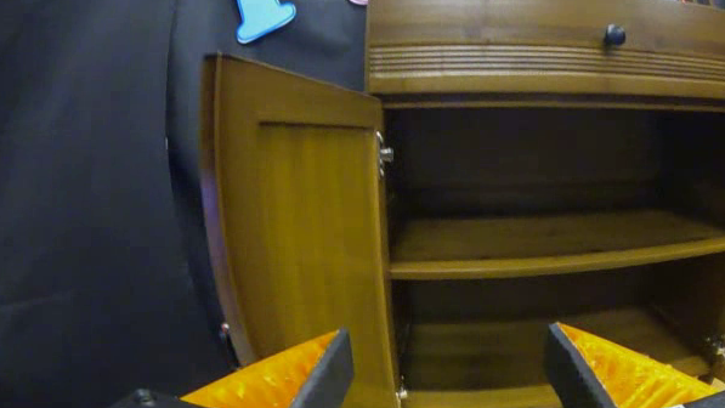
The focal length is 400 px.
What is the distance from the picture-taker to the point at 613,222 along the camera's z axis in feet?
1.83

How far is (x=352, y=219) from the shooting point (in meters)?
0.36

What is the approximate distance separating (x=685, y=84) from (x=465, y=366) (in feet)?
2.05

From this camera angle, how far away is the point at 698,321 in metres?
0.50

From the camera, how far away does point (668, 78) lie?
0.34m

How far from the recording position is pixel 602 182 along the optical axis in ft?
2.33

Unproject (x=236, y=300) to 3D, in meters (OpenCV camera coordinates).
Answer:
(-0.064, 0.054, 0.180)

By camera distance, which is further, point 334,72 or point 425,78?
point 334,72

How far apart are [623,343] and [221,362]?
97.5 cm

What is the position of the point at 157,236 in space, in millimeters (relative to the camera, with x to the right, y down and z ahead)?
(-479, 94, 810)

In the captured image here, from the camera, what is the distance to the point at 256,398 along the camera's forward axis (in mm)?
102

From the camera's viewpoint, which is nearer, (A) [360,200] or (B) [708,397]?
(B) [708,397]

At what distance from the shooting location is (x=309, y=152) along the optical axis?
26.2 centimetres

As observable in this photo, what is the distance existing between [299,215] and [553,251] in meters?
0.36

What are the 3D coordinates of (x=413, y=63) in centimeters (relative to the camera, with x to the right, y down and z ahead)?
(5.2, -17.5, 40.1)

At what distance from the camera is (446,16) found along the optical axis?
38.7 cm

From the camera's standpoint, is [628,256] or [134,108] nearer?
[628,256]

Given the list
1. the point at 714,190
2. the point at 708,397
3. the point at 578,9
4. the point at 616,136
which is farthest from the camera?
the point at 616,136

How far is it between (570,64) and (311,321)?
0.40m

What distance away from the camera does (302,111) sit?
0.25m

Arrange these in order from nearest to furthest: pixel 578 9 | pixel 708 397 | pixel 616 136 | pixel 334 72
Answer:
pixel 708 397 < pixel 578 9 < pixel 616 136 < pixel 334 72

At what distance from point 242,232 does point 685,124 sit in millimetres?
784

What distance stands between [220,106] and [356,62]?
77.9 cm
